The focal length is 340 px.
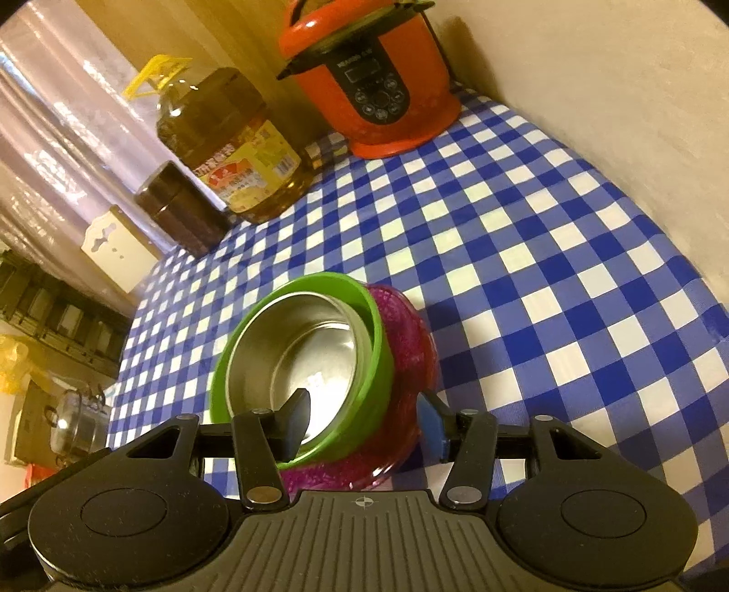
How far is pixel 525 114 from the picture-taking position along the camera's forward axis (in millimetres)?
387

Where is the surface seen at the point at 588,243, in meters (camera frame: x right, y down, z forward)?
(0.201, -0.064, 0.251)

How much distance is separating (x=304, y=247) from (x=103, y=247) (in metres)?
1.437

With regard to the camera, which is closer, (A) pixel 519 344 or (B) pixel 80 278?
(A) pixel 519 344

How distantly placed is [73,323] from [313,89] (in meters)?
2.326

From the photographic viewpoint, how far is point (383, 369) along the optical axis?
197mm

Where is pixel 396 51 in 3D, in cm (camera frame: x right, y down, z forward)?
(4.2, -33.5, 33.6)

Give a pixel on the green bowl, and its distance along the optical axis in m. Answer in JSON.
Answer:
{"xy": [378, 364], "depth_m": 0.188}

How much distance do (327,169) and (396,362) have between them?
440mm

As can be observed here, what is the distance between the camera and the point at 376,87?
0.371 m

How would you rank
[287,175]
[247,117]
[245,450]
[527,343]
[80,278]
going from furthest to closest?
[80,278] > [287,175] > [247,117] > [527,343] > [245,450]

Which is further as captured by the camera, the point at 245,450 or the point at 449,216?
the point at 449,216

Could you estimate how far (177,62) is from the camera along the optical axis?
34.9cm

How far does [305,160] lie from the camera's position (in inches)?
21.42

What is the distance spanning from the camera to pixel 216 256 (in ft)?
1.985

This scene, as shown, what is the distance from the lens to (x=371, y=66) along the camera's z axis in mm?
346

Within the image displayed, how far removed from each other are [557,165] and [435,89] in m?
0.213

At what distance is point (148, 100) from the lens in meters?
1.069
